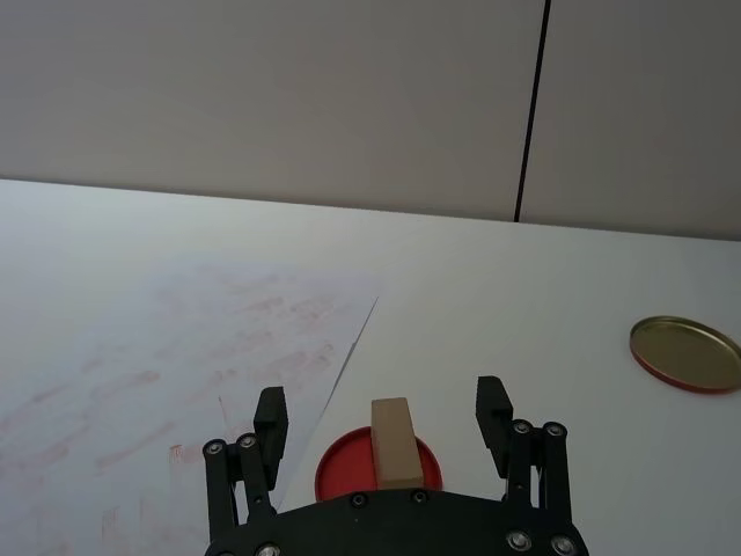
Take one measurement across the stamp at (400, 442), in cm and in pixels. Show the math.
True size ≈ 2.1 cm
Opposite edges: (373, 447), (416, 440)
Size in the image = sqrt((416 - 373)^2 + (447 - 440)^2) = 44 px
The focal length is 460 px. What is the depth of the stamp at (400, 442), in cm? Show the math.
Distance = focal length * true size / size in the image = 460 * 2.1 / 44 = 22.0 cm
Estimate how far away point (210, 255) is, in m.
0.423
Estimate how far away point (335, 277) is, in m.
0.385
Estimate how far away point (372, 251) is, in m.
0.413
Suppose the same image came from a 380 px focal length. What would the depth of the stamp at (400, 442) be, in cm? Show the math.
Distance = focal length * true size / size in the image = 380 * 2.1 / 44 = 18.1 cm
